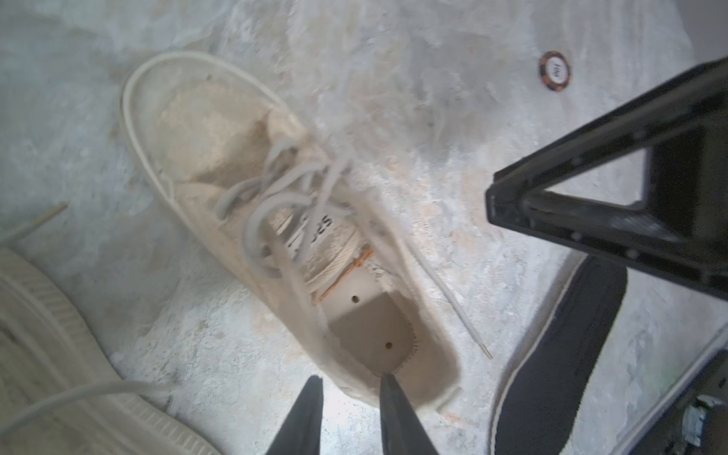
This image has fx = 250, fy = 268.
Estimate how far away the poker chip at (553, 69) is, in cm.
24.4
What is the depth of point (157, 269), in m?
0.162
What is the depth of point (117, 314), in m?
0.155
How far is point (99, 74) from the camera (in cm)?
15.9
